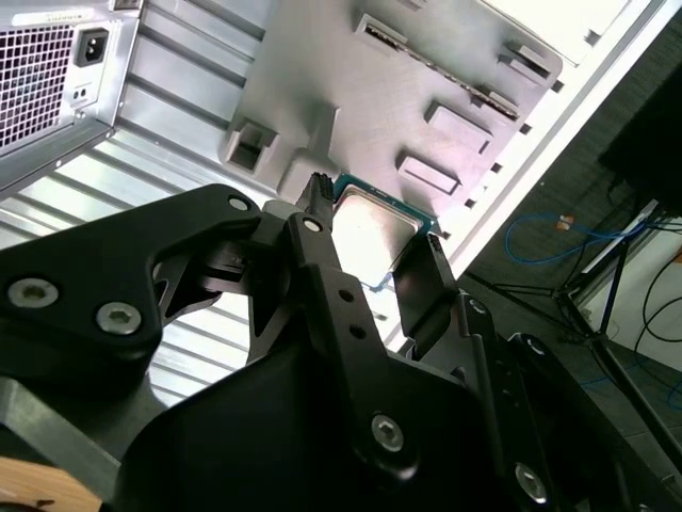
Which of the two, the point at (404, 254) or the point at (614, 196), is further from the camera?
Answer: point at (614, 196)
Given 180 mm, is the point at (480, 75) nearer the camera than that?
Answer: no
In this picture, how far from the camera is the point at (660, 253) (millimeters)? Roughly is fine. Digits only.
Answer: 1252
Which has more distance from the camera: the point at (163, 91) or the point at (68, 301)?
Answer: point at (163, 91)
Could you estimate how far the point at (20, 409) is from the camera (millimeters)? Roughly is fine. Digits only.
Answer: 63
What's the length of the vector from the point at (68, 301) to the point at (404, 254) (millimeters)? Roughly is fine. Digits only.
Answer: 119
